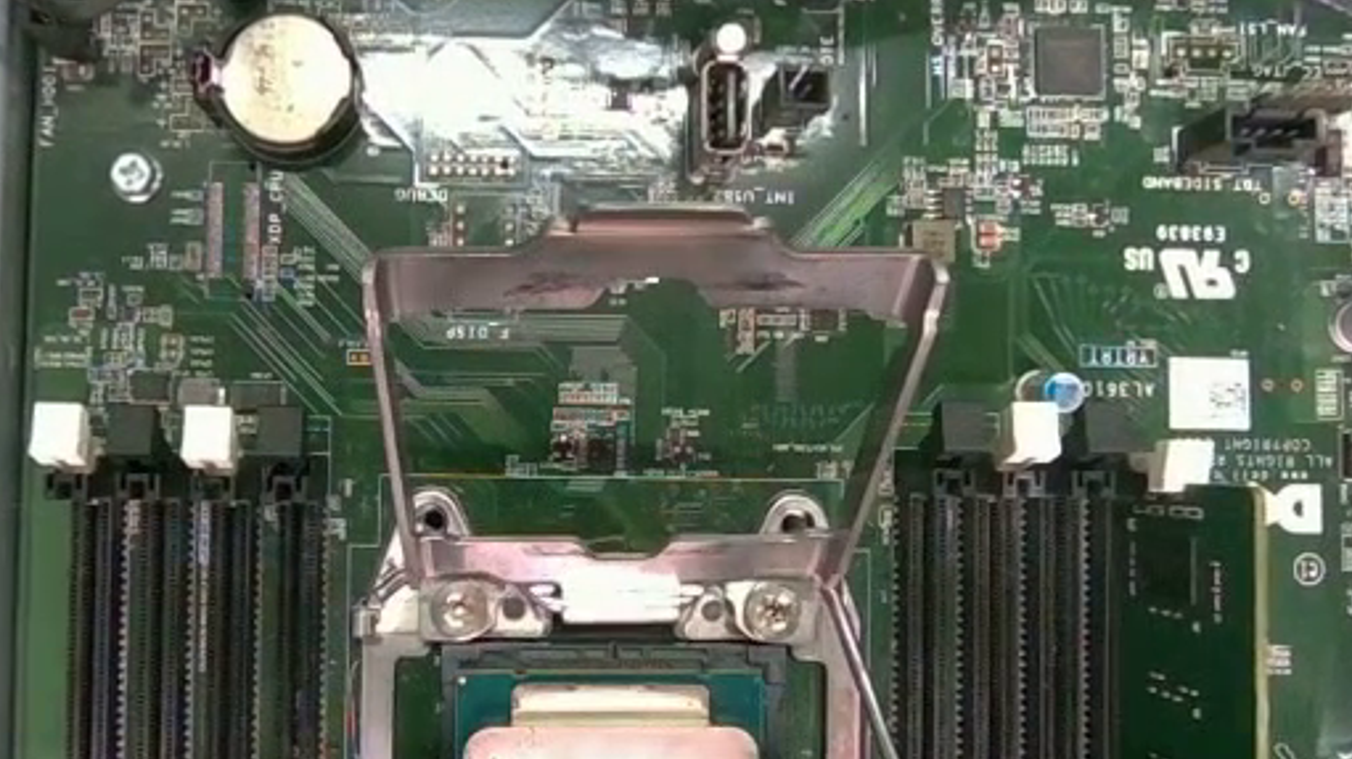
- If the round coin battery at (281, 83) is going to bump into the metal-framed socket by moving sideways, it has to move which way in the picture, left or right?
- Right.
- In the camera image, the metal-framed socket is present on which side of the round coin battery at (281, 83): right or left?
- Right.
- Which way should the green board at (160, 313) be pushed to move it toward the middle of the photo, right or left?
- Right.
